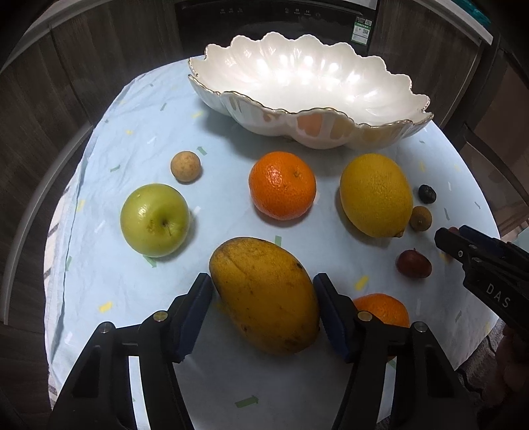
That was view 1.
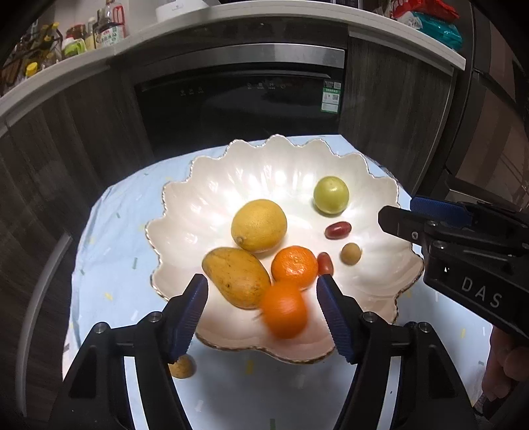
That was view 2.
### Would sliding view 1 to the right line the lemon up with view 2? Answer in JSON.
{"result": "no"}

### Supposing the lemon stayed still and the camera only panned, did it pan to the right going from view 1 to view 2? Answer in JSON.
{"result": "yes"}

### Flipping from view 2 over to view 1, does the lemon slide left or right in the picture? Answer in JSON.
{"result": "right"}

